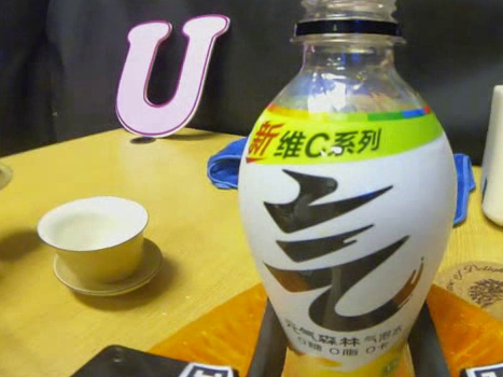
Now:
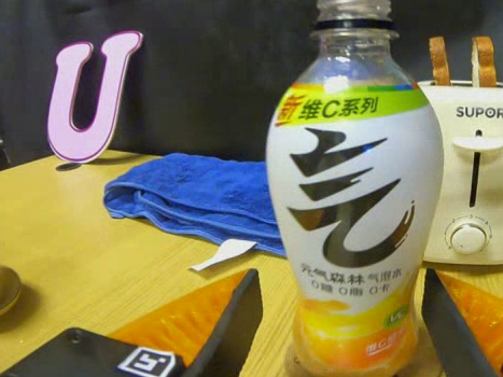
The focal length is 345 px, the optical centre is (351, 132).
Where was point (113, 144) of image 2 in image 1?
[192, 122]
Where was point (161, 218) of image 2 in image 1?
hidden
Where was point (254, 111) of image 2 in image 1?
hidden
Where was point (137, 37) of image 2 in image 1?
[224, 21]
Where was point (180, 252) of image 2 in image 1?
hidden
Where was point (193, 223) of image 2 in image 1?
hidden
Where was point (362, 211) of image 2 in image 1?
moved
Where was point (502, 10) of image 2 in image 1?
out of view
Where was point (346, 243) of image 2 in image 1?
moved
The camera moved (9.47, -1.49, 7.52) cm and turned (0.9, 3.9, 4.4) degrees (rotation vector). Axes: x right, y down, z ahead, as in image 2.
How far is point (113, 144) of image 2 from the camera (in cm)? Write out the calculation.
Match in image 1: (192, 122)
Lens distortion: too large to triangulate
Depth by eye ≈ 67.2 cm
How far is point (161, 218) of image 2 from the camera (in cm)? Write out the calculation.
Match in image 1: hidden, so can't triangulate
Depth by eye ≈ 34.7 cm
